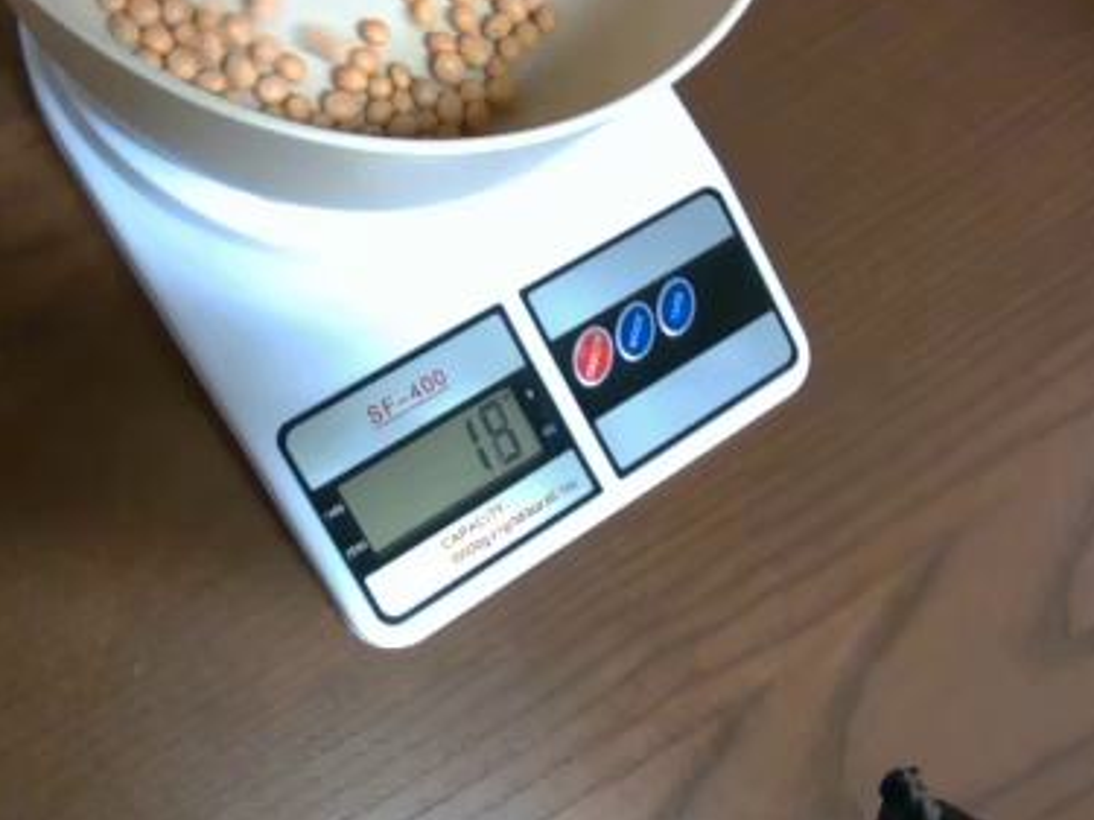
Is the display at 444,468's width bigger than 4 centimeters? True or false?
False
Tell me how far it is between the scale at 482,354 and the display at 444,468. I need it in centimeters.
3.0 centimeters
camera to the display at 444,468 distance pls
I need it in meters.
0.234 meters
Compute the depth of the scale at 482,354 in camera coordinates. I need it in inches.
9.3 inches
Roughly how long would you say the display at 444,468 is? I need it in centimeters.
5.1 centimeters
